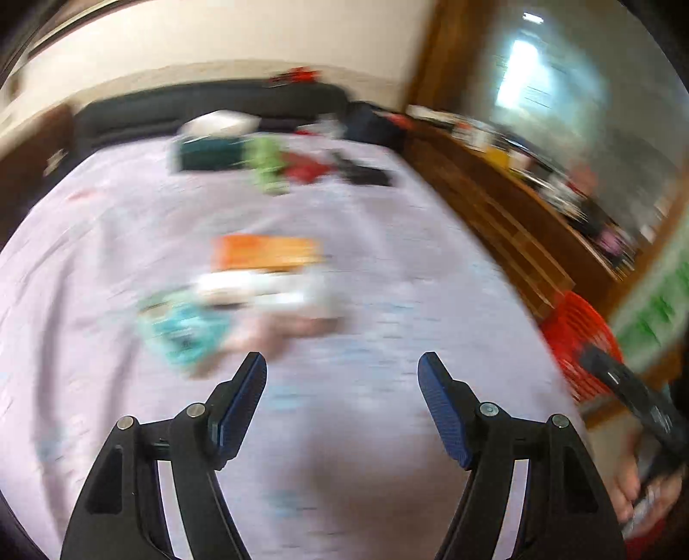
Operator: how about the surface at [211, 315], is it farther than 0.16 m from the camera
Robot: yes
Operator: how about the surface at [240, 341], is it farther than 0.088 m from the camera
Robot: yes
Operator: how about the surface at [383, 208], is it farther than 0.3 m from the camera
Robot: yes
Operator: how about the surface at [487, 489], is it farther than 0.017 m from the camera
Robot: yes
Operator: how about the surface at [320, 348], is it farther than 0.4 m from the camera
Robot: no
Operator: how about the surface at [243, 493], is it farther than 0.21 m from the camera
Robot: no
